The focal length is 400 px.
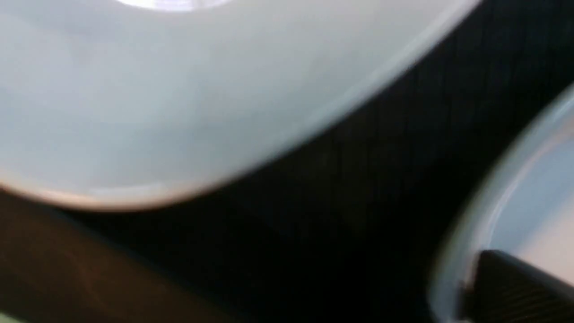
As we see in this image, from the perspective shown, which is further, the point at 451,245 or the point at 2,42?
the point at 451,245

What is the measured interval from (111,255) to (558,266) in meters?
0.12

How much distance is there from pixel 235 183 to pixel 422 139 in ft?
0.17

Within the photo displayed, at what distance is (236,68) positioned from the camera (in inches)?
3.46

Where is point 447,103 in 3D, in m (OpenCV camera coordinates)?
(0.041, -0.016, 0.105)

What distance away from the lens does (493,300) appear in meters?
0.10

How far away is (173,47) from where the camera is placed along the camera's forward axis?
0.282 feet

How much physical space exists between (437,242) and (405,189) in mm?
18

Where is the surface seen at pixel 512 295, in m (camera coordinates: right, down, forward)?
(0.050, 0.029, 0.091)

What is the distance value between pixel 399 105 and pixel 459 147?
2.1cm

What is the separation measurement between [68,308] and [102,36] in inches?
2.14

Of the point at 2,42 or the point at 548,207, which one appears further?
the point at 548,207

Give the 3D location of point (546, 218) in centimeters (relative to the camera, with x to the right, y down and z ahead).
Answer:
(7.4, 1.5, 11.6)

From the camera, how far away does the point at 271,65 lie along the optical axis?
0.293 ft

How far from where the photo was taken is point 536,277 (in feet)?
0.30

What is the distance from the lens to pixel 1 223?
0.07 meters

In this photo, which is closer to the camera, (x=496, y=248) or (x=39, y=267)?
(x=39, y=267)

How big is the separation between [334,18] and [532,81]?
2.28 inches

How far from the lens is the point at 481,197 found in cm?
11.0

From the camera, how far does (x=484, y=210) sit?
0.11 meters

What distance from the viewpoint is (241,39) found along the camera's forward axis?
88 mm
